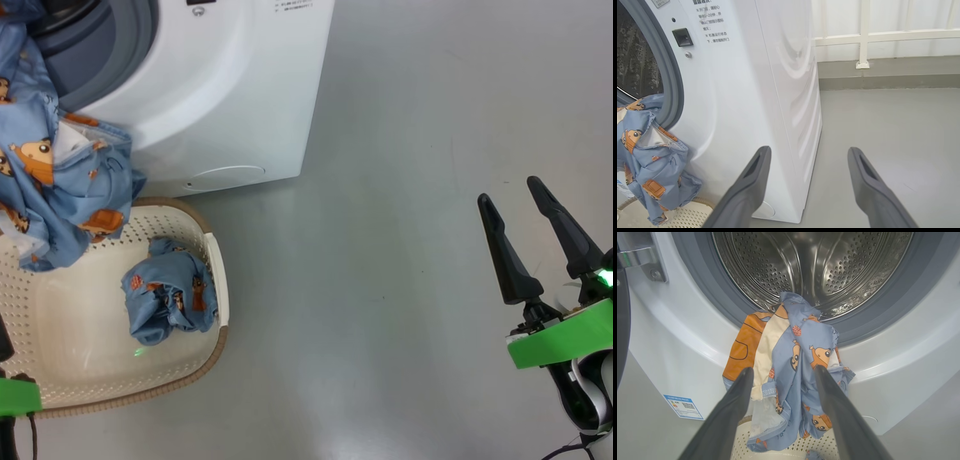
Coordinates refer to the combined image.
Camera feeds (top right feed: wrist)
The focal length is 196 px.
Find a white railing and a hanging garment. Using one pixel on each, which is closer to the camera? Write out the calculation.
White railing: pixel (907, 34), depth ≈ 80.7 cm
Hanging garment: pixel (645, 153), depth ≈ 31.0 cm
Depths: 31.0 < 80.7
Closer: hanging garment
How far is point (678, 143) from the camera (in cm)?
34.2
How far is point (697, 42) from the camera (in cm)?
22.5
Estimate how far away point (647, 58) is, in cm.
53.8
